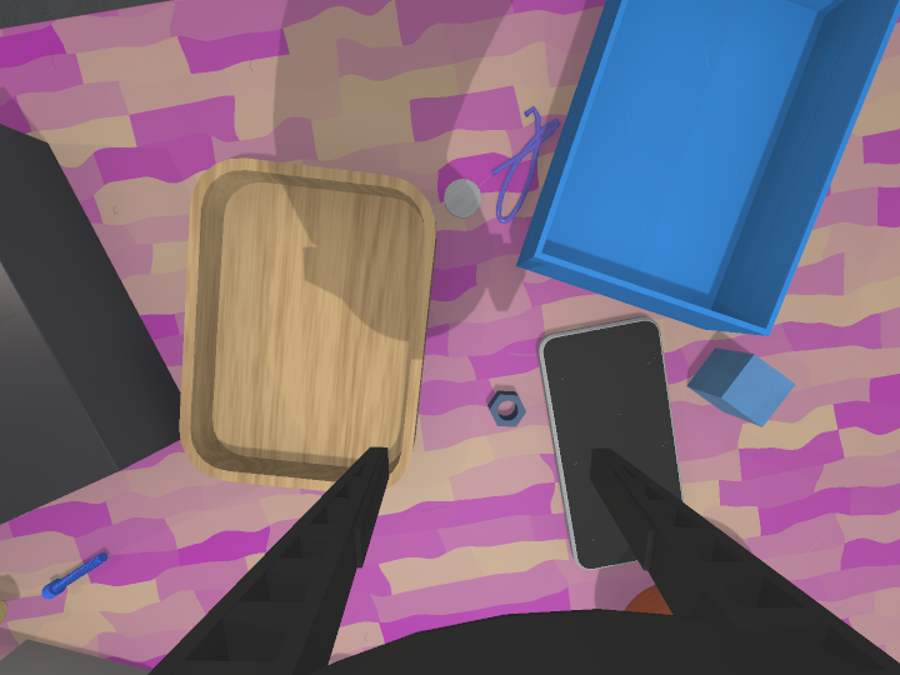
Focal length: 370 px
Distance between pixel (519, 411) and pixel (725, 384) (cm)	11
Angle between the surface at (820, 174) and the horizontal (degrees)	89
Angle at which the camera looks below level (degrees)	85
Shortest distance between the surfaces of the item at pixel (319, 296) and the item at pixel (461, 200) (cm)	1
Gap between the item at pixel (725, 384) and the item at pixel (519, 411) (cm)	10
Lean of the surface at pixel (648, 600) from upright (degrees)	13
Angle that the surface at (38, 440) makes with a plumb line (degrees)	90
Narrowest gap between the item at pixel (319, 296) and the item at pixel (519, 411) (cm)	4
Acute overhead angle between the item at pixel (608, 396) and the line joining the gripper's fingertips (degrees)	79
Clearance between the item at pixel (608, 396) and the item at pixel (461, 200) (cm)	8
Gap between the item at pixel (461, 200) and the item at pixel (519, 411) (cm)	11
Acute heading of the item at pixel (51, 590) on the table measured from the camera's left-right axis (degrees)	33
